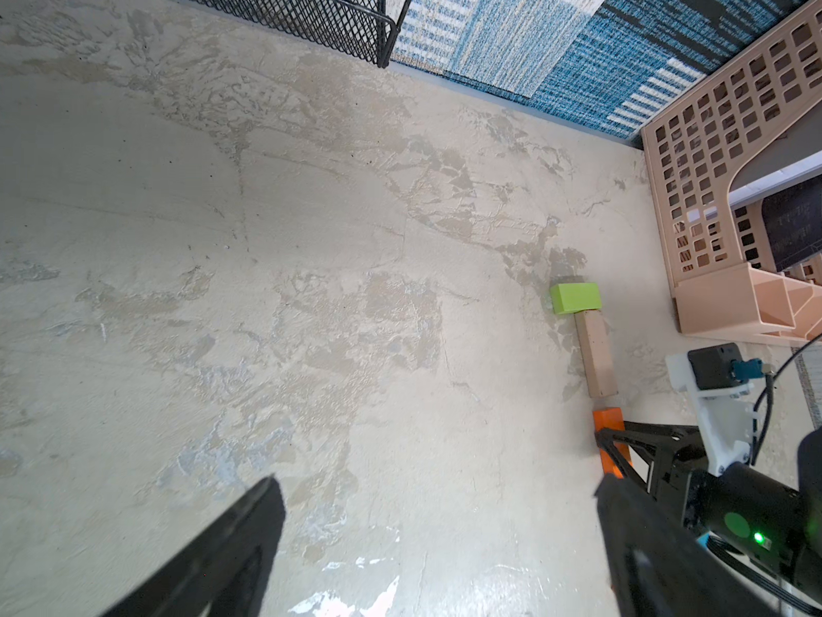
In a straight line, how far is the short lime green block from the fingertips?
approximately 322 millimeters
